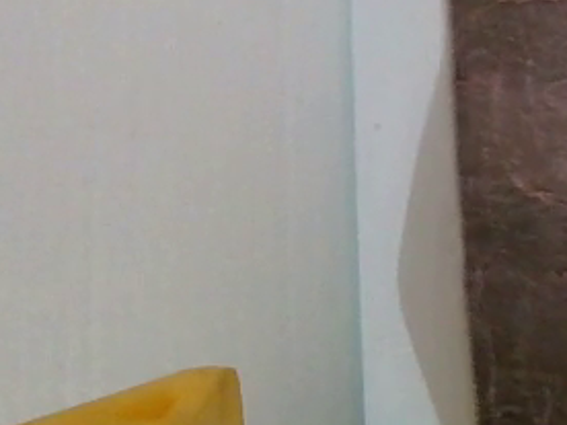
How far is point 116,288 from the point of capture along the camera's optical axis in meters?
0.14

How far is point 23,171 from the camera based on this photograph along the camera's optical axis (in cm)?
14.6

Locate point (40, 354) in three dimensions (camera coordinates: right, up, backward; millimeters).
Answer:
(-39, -22, -143)

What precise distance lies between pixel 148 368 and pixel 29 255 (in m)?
0.03

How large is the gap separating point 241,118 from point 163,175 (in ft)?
0.05

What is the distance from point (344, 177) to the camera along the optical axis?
13.1cm

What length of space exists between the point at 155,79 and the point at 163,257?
1.19 inches

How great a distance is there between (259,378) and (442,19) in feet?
0.21

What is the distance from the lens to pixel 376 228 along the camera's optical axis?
0.13 m

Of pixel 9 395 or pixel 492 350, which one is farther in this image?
pixel 9 395

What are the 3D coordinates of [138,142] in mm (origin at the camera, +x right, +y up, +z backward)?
(-24, 12, -141)

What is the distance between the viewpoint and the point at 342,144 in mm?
132

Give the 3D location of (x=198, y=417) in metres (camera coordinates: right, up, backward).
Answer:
(-0.008, -0.020, -0.084)

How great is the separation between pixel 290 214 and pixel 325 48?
2.8 cm

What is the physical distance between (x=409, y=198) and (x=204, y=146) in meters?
0.04

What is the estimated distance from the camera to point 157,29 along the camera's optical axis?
14.2 cm

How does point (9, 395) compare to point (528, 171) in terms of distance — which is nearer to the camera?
point (528, 171)

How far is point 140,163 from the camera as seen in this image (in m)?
0.14

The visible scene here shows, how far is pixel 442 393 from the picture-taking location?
4.92 inches

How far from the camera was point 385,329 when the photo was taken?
128 mm
